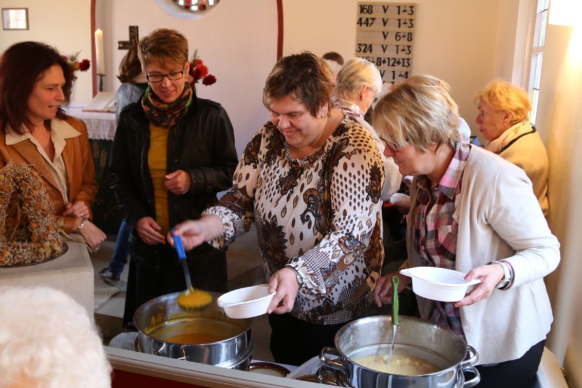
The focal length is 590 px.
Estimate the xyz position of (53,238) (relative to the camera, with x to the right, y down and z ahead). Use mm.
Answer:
(-742, 138, 1862)

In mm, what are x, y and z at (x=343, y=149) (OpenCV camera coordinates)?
(161, -134, 1787)

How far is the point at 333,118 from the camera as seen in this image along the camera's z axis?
188 cm

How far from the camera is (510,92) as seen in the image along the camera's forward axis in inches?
128

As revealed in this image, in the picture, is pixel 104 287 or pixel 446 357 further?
pixel 104 287

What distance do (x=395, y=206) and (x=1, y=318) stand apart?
3094 mm

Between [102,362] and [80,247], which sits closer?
[102,362]

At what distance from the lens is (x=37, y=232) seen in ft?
5.97

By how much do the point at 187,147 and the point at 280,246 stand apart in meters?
0.77

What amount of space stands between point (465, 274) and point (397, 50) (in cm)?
474

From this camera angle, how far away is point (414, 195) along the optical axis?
184 cm

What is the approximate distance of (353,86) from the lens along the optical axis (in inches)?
137

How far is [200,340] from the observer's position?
1.67 m

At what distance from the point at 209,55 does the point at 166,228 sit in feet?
15.4

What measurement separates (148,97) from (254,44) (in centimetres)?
444

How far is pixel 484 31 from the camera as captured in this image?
5.75 m

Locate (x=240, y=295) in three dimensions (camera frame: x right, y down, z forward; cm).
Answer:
(-13, 26, 153)

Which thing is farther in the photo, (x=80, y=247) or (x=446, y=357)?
(x=80, y=247)

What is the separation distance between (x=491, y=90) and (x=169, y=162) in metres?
1.88

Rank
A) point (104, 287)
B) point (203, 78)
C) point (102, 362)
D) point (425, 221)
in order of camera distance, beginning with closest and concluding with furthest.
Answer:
point (102, 362), point (425, 221), point (104, 287), point (203, 78)

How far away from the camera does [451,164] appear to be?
164 cm

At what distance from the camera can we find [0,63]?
218cm

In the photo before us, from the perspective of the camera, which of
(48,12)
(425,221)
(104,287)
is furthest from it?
(48,12)
